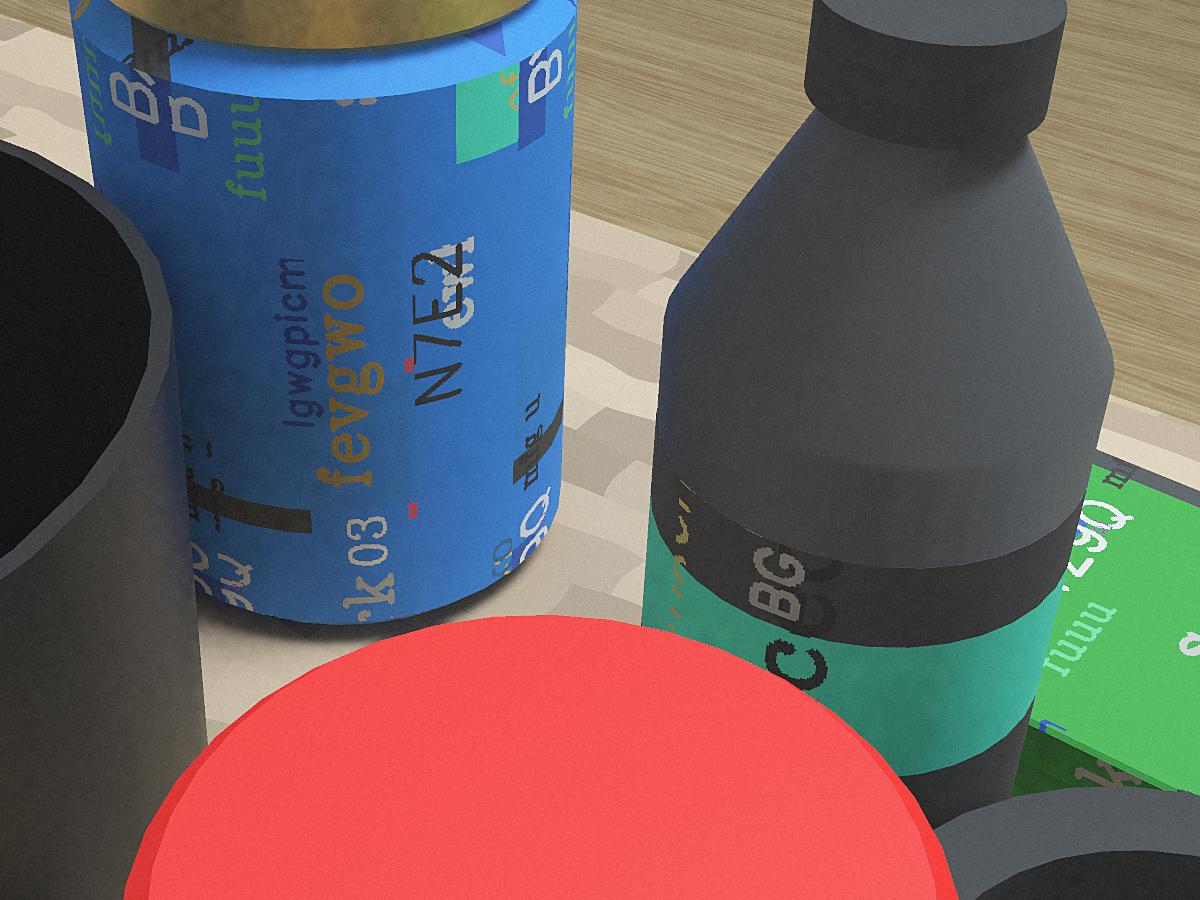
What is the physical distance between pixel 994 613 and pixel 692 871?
0.129 meters

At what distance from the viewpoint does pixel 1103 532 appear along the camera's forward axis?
359mm

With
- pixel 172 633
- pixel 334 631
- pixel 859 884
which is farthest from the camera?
pixel 334 631

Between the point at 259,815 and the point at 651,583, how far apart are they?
146mm

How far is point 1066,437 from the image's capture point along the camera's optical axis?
231 mm

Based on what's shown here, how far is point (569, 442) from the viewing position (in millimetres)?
414

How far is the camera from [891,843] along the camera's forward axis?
0.126 metres

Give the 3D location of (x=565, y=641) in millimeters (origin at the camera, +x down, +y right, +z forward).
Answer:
(15, -3, 141)

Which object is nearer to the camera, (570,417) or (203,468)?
(203,468)

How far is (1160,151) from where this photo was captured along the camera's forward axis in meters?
2.510

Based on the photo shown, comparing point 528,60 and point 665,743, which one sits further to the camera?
point 528,60

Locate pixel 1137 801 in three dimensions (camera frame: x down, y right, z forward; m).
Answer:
(0.051, 0.078, 0.267)

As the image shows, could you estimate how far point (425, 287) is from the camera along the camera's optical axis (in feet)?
1.031

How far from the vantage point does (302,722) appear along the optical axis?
0.133m

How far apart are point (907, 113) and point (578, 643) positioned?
9.8 cm

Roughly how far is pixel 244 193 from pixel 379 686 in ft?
0.585

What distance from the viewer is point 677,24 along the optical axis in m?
2.788
